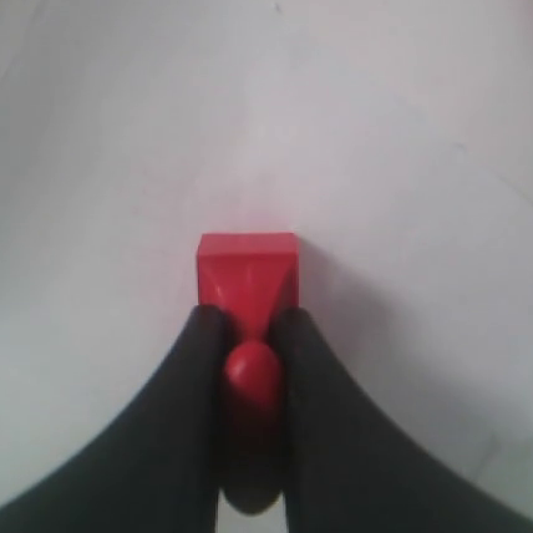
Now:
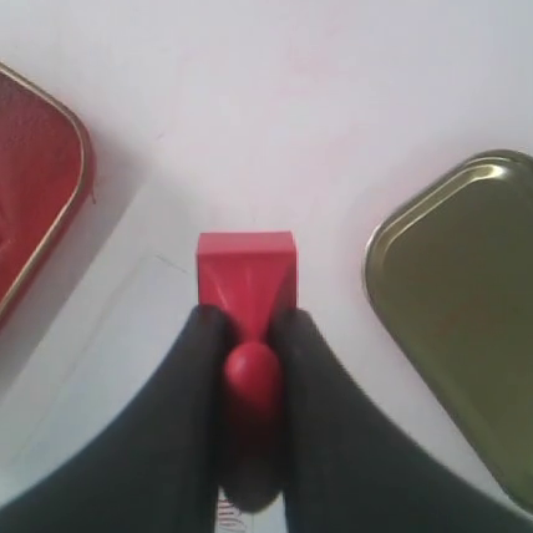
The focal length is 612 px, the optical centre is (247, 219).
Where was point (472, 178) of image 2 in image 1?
out of view
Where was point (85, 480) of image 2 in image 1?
on the gripper
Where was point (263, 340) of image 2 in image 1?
moved
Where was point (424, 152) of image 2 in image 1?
out of view
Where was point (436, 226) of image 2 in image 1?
out of view
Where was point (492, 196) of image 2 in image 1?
out of view
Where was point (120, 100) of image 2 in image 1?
out of view
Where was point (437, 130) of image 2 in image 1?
out of view
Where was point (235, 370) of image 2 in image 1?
moved
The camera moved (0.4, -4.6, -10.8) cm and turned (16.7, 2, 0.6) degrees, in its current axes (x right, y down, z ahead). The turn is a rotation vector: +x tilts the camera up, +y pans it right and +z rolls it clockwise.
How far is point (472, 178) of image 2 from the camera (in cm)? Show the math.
Same point in image 1: out of view, so can't triangulate
Depth ≈ 23.7 cm
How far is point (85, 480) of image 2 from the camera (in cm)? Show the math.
Same point in image 1: it moves with the camera, so can't triangulate
Depth ≈ 6.8 cm
